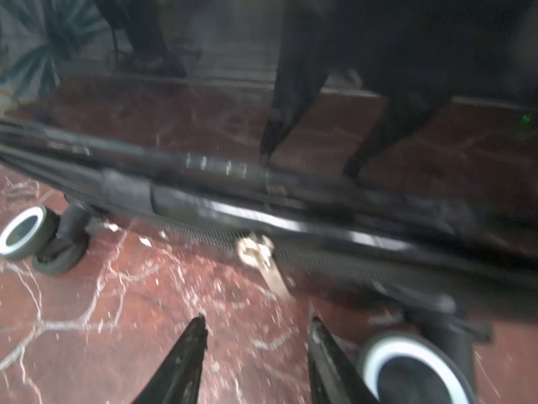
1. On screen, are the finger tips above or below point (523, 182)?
below
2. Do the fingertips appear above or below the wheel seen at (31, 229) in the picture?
below
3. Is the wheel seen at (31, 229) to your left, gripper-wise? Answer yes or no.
yes
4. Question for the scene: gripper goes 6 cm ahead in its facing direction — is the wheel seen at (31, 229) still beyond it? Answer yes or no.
yes
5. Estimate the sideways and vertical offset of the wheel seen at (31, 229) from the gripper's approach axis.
21.8 cm left / 3.5 cm down
